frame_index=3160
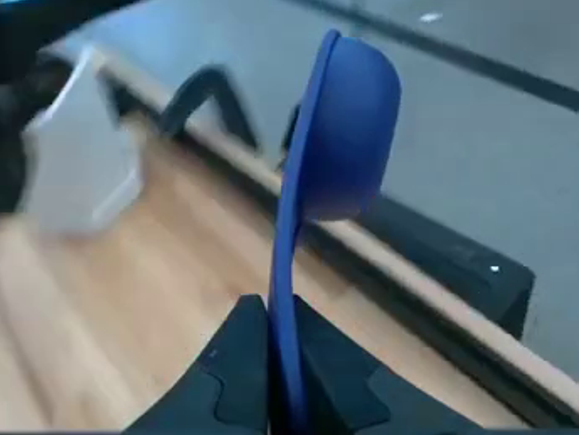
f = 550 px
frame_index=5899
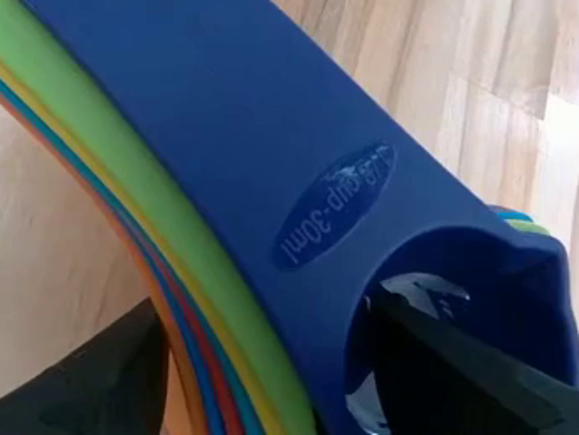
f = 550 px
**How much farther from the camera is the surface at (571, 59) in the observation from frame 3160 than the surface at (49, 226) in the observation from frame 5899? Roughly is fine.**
1.6 m

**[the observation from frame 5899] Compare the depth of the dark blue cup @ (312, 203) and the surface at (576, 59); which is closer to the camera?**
the dark blue cup @ (312, 203)

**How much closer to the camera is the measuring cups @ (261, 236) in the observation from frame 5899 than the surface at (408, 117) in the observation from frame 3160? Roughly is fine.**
1.6 m

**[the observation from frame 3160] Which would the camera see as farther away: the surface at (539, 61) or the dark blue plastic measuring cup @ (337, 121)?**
the surface at (539, 61)

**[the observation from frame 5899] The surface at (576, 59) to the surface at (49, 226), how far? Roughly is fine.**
0.2 m

